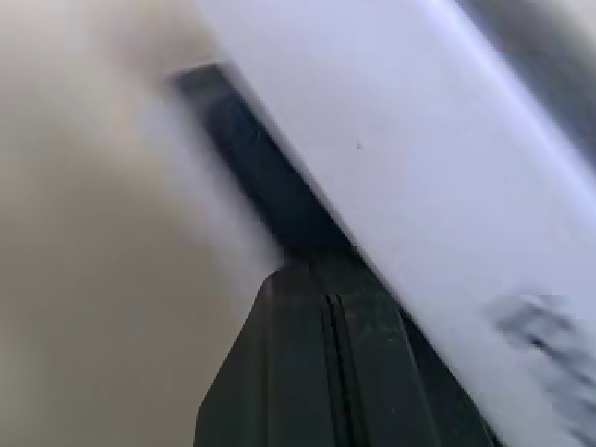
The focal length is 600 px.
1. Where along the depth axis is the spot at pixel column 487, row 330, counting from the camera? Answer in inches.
2.6 inches
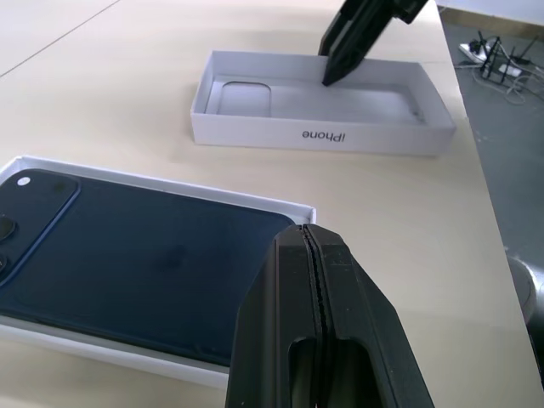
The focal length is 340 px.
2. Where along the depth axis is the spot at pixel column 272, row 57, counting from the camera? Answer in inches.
10.5 inches
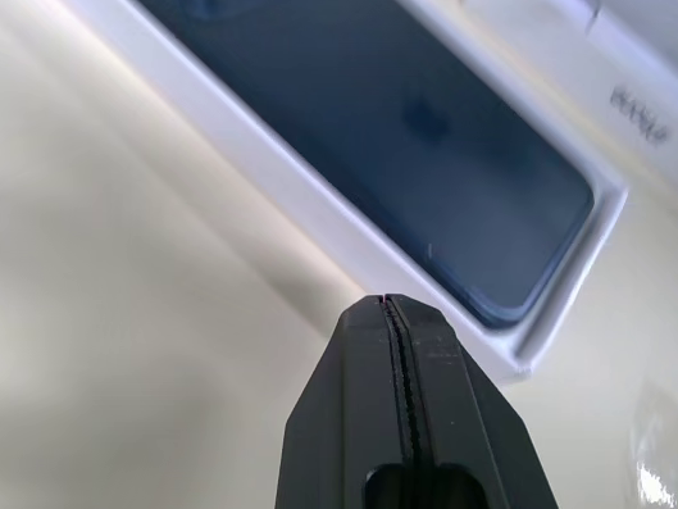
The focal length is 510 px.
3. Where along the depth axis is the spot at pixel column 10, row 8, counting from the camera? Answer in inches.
5.3 inches
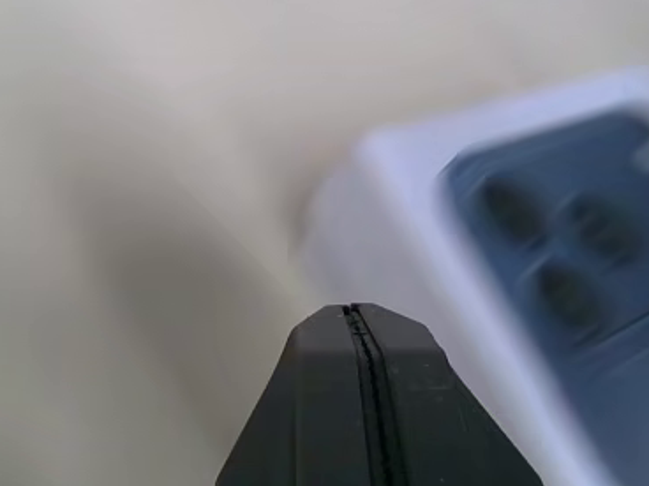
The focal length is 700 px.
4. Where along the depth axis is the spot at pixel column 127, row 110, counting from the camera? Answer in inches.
6.6 inches
